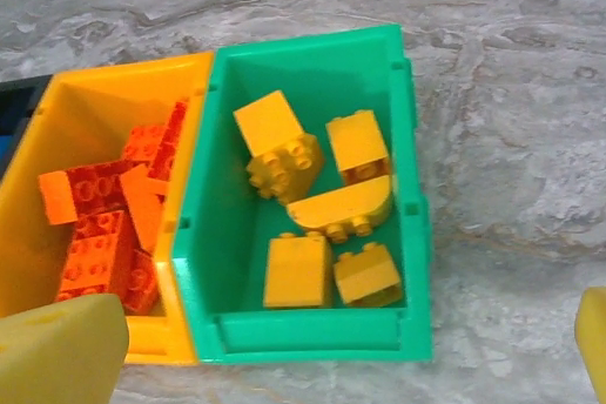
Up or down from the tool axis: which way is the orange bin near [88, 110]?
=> down
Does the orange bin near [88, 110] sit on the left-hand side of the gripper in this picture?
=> yes
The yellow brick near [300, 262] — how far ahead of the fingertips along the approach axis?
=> about 13.1 cm
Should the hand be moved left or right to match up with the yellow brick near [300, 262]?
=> left
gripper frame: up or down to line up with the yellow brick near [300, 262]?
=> down
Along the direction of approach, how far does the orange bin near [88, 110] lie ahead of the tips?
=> about 23.7 cm
